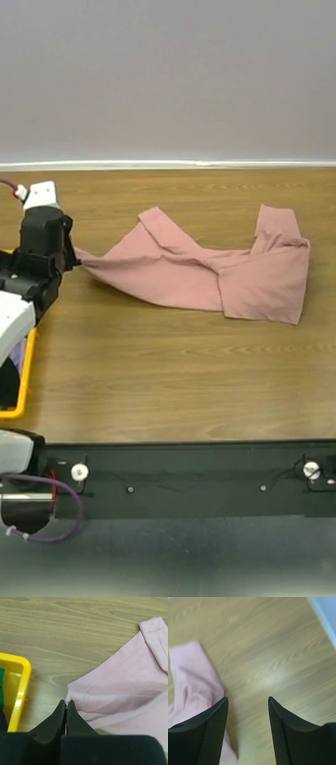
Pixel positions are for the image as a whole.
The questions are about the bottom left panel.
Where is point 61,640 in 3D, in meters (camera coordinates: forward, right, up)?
(0.340, -0.046, 0.083)

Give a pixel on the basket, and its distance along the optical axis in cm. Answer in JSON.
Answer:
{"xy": [23, 681], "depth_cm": 25.1}

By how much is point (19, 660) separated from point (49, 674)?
0.08m

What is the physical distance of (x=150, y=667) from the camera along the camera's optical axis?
13.84 inches

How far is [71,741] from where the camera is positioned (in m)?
0.03

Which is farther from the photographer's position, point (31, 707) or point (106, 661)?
point (106, 661)

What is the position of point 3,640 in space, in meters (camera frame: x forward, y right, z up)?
(0.320, -0.159, 0.079)

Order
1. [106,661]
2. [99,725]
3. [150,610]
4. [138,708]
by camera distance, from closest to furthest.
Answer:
[99,725] → [138,708] → [106,661] → [150,610]

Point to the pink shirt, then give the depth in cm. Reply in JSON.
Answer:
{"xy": [141, 694], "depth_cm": 33.3}

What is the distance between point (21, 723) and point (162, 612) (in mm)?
388

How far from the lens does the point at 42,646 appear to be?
13.02 inches

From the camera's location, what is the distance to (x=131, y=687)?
1.094 ft

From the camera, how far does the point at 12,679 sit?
304 millimetres

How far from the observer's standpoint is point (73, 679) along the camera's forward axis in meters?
0.33

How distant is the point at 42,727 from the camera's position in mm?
85

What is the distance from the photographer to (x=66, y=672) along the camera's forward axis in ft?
1.07

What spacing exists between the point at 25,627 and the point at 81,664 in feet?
0.45

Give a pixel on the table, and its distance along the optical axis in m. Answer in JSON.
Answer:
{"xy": [43, 613], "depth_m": 0.346}

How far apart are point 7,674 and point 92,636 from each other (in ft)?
0.61

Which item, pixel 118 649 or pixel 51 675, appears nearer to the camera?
pixel 51 675
